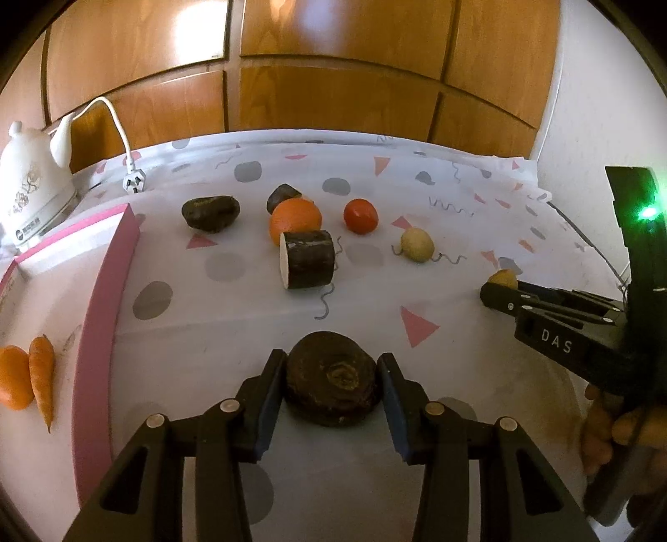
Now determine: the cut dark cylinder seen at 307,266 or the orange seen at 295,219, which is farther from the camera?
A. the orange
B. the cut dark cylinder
A

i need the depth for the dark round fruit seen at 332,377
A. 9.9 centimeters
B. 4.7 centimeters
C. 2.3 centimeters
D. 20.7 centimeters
A

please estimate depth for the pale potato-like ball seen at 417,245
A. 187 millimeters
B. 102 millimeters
A

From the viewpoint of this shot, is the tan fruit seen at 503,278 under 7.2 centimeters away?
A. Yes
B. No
B

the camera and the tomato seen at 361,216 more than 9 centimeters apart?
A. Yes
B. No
A

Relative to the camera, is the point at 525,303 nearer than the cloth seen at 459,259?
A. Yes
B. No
A

